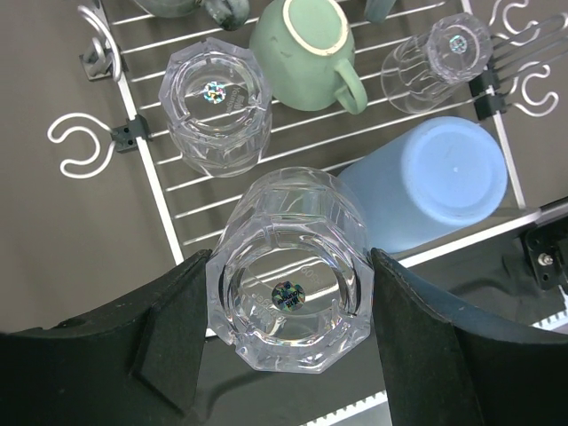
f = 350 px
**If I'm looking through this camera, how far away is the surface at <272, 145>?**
34.2 cm

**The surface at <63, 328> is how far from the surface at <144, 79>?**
30.9 cm

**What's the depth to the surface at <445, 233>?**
19.0 cm

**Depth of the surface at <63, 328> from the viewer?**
7.0 cm

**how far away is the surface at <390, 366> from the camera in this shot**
11.2 cm

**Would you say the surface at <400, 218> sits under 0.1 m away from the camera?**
no

